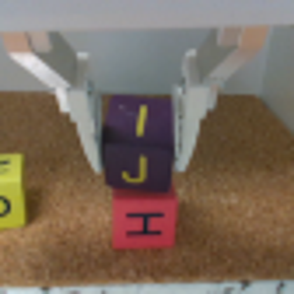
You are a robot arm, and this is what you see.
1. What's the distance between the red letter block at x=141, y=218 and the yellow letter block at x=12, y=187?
7.5 centimetres
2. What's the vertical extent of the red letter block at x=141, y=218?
3.6 centimetres
